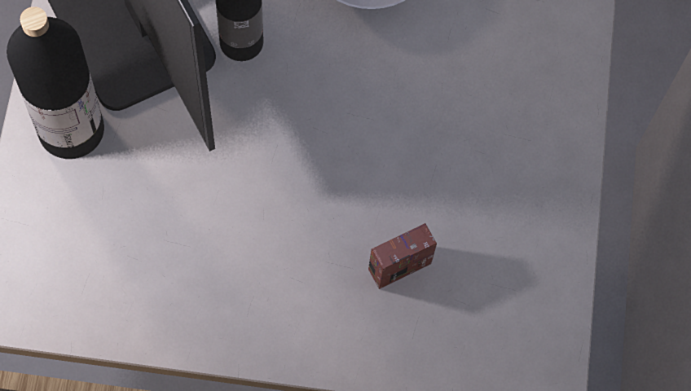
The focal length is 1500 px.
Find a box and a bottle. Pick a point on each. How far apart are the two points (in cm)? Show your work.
Box: pixel (402, 256), depth: about 185.3 cm
Bottle: pixel (55, 85), depth: about 176.6 cm
Offset in the image plane: about 46.0 cm
Depth offset = 185.3 - 176.6 = 8.7 cm
Straight-line distance = sqrt(offset in the image plane^2 + depth offset^2) = sqrt(46.0^2 + 8.7^2) = 46.8 cm
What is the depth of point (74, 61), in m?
1.76
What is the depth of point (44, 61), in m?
1.74
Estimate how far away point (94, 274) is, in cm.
191.6
